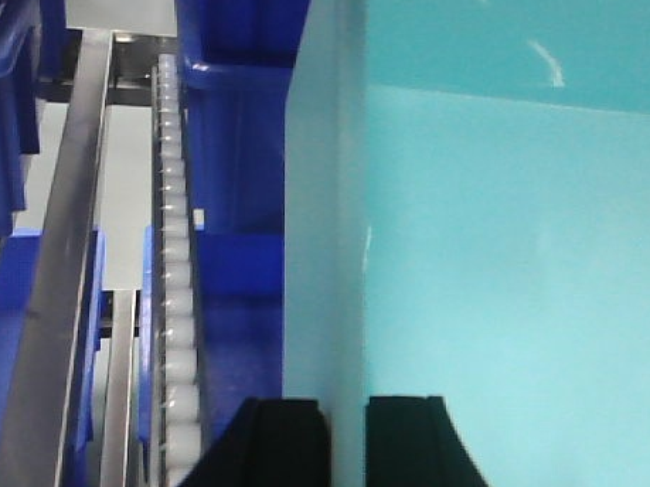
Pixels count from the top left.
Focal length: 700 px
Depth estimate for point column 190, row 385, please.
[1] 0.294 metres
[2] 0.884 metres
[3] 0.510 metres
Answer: [3]
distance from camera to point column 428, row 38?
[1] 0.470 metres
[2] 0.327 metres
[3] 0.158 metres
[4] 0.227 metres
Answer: [4]
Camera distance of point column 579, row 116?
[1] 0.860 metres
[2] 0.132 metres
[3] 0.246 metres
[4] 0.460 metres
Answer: [3]
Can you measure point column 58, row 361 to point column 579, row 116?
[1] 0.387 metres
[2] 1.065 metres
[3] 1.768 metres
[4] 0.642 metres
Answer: [1]
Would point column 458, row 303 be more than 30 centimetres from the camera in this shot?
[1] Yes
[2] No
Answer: [2]
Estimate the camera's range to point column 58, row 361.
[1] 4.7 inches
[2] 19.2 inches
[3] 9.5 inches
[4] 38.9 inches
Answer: [2]
